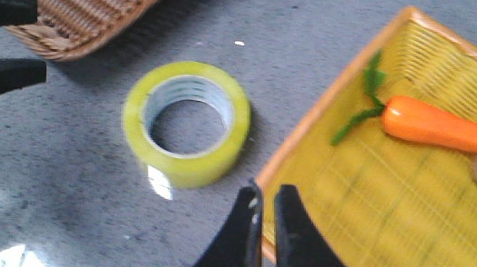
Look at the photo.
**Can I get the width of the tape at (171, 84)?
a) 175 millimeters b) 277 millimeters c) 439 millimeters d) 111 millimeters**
d

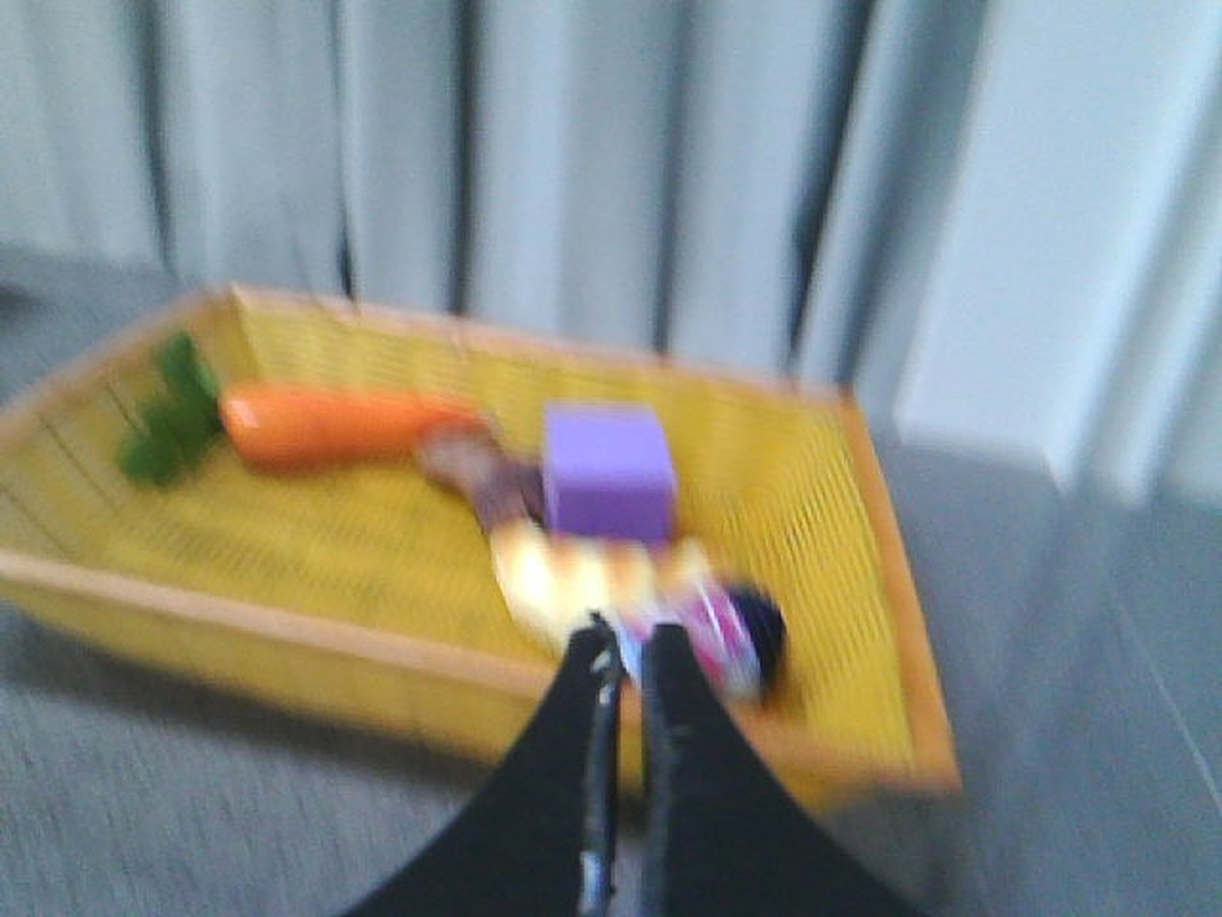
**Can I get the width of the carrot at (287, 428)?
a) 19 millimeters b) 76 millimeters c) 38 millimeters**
c

